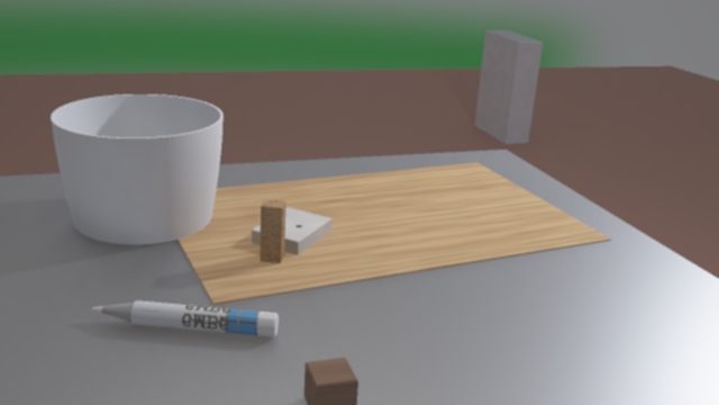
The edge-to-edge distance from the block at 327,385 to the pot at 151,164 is 9.7 inches.
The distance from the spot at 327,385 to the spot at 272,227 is 8.4 inches.
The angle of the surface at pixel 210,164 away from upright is 6 deg.
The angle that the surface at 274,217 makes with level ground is 90 deg.
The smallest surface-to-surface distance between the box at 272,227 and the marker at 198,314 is 4.0 inches.
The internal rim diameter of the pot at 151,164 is 5.7 inches.
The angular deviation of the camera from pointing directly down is 68 deg.
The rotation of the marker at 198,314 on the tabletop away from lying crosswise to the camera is 4 deg.
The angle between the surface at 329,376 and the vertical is 90 deg.
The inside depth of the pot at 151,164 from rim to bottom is 3.7 inches.
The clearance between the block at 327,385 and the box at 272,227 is 7.2 inches.
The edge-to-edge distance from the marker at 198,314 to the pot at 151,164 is 4.7 inches.
